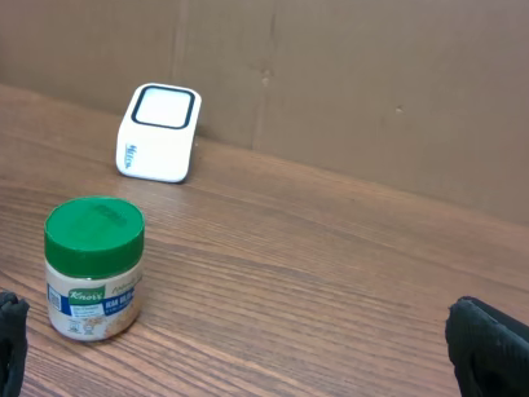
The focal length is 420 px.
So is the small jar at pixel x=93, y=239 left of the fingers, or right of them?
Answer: Hmm, left.
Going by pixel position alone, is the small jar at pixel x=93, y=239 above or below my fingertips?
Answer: In the image, the small jar at pixel x=93, y=239 is above the fingertips.
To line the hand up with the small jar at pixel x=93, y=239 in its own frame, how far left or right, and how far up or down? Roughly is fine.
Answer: It's 10 centimeters left and 8 centimeters down in the gripper's frame.
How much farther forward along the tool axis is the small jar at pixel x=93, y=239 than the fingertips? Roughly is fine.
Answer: Around 15 centimeters forward.
